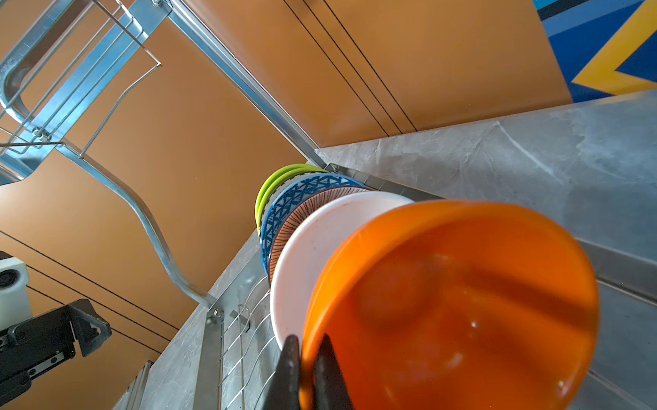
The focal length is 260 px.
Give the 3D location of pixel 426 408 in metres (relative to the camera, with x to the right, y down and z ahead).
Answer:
(0.044, 0.087, 0.123)

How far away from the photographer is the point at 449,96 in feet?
1.181

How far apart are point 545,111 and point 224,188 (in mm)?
683

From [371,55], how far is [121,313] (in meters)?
0.810

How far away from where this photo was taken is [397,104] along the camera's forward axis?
433mm

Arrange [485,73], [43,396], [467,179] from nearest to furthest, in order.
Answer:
[467,179], [485,73], [43,396]

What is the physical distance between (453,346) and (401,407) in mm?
36

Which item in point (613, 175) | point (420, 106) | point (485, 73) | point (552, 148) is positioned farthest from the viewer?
point (420, 106)

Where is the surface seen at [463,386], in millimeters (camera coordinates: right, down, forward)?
(61, 78, 124)

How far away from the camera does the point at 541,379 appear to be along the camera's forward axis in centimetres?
10.9

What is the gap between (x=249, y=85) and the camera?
694 millimetres

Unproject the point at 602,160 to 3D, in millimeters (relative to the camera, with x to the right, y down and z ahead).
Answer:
(196, -30, 202)

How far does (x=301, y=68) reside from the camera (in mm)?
520

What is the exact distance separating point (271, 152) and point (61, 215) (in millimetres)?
532

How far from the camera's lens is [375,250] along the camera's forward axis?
0.077 m

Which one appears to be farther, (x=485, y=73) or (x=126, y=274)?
(x=126, y=274)

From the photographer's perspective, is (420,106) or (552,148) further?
(420,106)

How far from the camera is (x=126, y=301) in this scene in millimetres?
639

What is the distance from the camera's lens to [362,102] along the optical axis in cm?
48.7

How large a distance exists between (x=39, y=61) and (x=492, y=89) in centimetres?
51.1

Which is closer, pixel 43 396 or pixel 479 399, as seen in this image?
pixel 479 399

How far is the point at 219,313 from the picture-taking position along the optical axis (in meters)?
0.378

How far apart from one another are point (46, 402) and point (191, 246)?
0.476 meters
